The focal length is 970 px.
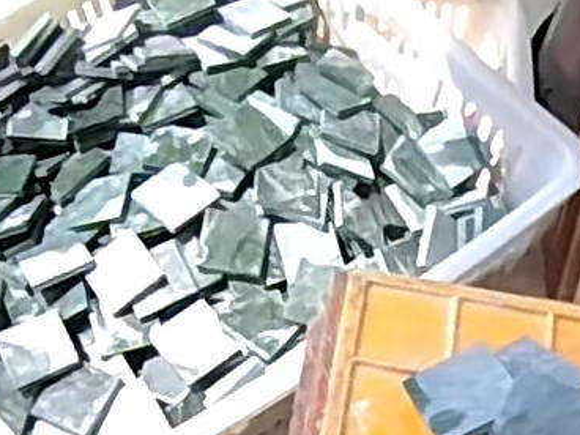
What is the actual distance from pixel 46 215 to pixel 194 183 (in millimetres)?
128

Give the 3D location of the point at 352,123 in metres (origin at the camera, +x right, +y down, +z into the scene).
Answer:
(0.050, -0.076, 0.803)

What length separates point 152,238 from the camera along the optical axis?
71.9 cm

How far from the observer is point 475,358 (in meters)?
0.514

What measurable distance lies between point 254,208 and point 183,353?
12.8 cm

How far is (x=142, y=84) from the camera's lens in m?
0.807

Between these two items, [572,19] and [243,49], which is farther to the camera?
[572,19]

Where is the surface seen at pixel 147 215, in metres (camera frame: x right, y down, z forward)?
(-0.107, -0.002, 0.726)

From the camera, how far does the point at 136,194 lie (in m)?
0.734

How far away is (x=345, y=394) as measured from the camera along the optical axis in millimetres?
517

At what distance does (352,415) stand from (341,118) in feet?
1.133

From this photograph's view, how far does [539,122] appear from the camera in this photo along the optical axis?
752 mm

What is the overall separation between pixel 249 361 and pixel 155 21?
0.316 m

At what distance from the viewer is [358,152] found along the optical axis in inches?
31.18

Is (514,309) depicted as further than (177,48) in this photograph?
No

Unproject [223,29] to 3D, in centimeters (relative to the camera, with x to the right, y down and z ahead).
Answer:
(-5.8, -16.0, 83.5)

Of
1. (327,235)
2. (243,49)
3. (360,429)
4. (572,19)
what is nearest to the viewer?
(360,429)

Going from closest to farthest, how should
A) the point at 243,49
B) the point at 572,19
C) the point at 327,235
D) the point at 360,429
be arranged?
the point at 360,429 < the point at 327,235 < the point at 243,49 < the point at 572,19

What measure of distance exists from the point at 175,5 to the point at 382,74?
0.195 metres

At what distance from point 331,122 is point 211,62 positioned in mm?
114

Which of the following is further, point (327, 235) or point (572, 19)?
point (572, 19)

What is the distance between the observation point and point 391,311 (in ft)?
1.779

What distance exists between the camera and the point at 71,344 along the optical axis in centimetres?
68.6
